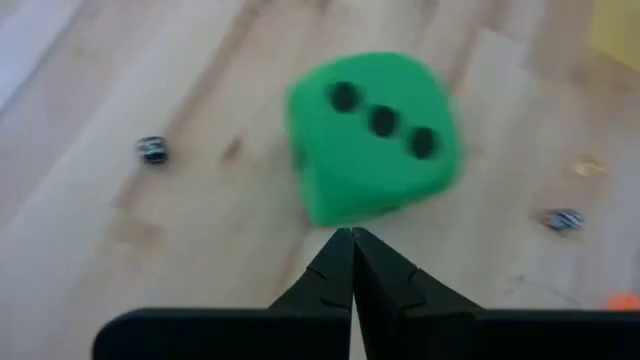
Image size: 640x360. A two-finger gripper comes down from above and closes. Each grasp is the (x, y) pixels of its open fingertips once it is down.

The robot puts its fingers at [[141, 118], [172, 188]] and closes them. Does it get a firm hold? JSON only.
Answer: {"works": true}

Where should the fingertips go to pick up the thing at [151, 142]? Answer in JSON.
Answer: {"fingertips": [[132, 174], [178, 132]]}

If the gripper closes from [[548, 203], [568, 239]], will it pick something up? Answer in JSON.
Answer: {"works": true}

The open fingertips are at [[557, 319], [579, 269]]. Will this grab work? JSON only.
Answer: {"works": false, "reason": "misses"}

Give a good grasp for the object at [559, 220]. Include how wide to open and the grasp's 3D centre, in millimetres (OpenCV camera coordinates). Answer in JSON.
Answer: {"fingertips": [[559, 184], [564, 257]], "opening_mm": 56, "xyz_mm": [179, 28, 240]}

